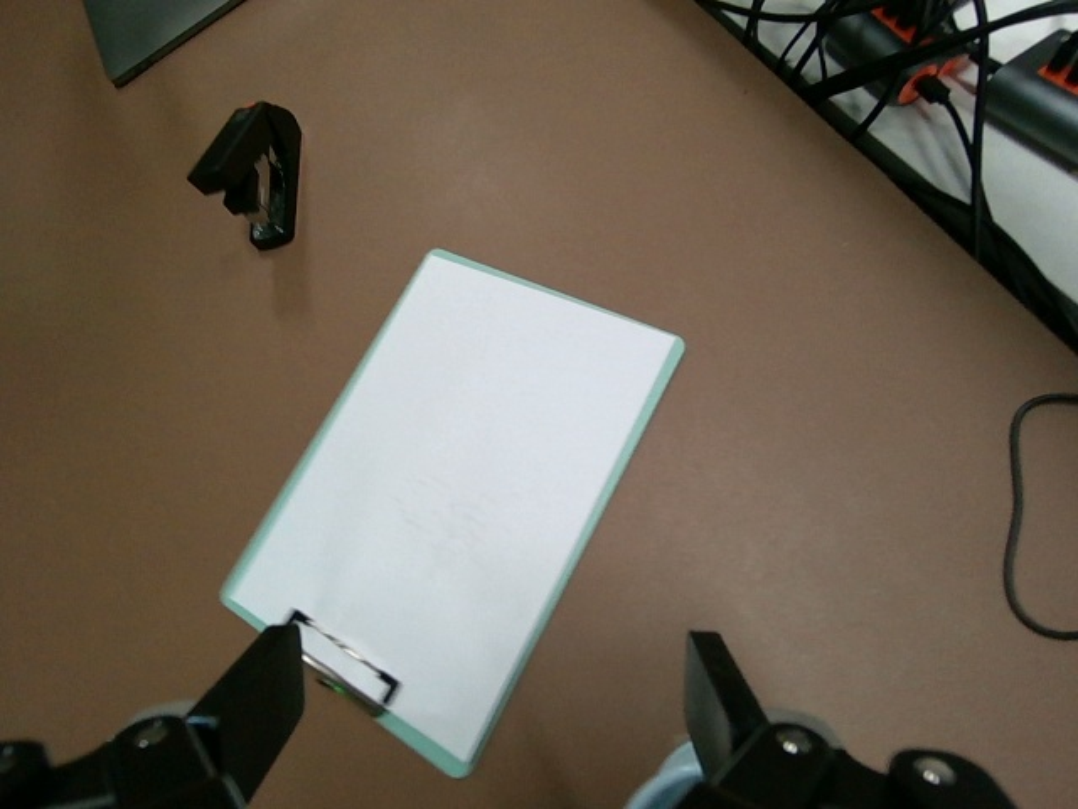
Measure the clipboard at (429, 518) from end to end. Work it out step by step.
True size ≈ 28.3 cm
Opposite edges: (358, 657), (548, 290)
Size in pixels = √((548 − 358)² + (657 − 290)²) = 413 px
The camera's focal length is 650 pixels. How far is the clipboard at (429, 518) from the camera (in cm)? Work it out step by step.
Distance from the camera = focal length × true size ÷ size in pixels = 650 × 28.3 ÷ 413 = 44.5 cm
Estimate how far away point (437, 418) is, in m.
0.469
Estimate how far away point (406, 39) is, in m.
0.620
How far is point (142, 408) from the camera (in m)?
0.552
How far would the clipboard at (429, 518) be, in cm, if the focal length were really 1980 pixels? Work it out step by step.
Distance from the camera = focal length × true size ÷ size in pixels = 1980 × 28.3 ÷ 413 = 135.7 cm
